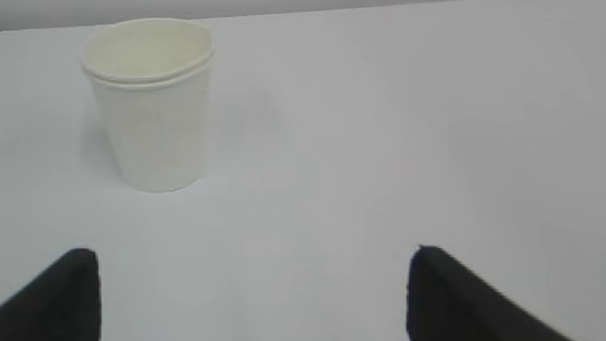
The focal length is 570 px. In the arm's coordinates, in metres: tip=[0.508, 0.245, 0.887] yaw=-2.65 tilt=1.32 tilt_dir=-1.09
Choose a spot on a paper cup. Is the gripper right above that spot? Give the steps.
Paper cup: at (146, 66)
Going straight down, the gripper lands: below the picture
Offset right in the picture: about -0.060 m
Offset up in the picture: about 0.231 m
Picture right, in the arm's axes = (cos(yaw), sin(yaw)) = (cos(-2.65), sin(-2.65)) = (-0.882, -0.472)
Picture up, in the arm's axes = (-sin(yaw), cos(yaw)) = (0.472, -0.882)
Move = offset right * picture right + offset up * picture up = -0.060 * (-0.882, -0.472) + 0.231 * (0.472, -0.882) = (0.162, -0.175) m
Goal = tip + move = (0.508, 0.245) + (0.162, -0.175) = (0.670, 0.070) m
Distance to move = sqrt(0.162^2 + (-0.175)^2) = 0.238 m
Lined up (within 0.02 m)? 0.238 >= 0.02, so no
